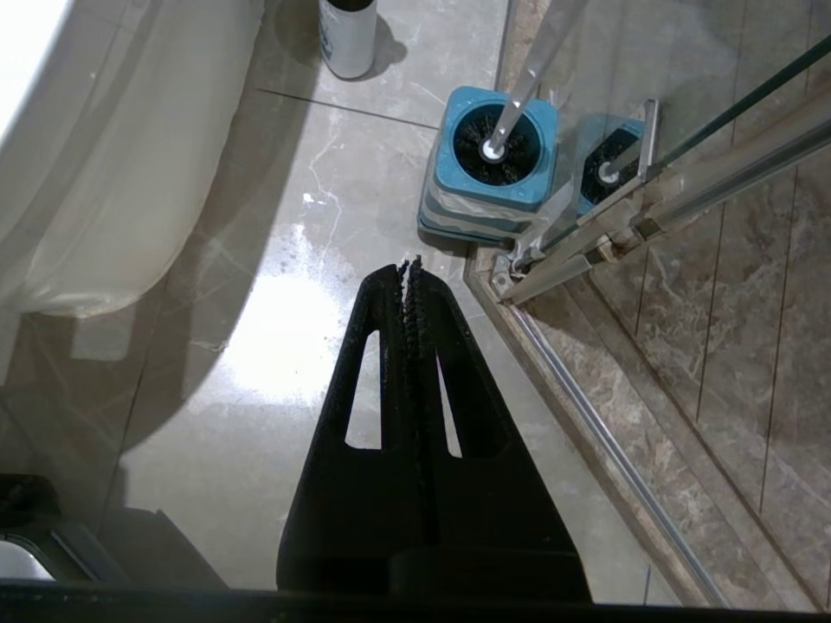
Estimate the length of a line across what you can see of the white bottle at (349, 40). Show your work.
True size ≈ 5.9 cm
Endpoints: (319, 40), (375, 40)
Size in pixels = 375 - 319 = 56 px
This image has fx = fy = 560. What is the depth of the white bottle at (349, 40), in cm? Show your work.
Distance = focal length × true size / size in pixels = 560 × 5.9 / 56 = 59.0 cm
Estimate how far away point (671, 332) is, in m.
0.586
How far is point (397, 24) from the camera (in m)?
0.667
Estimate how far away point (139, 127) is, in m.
0.434
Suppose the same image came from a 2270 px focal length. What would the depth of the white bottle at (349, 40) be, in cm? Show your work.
Distance = focal length × true size / size in pixels = 2270 × 5.9 / 56 = 239.2 cm
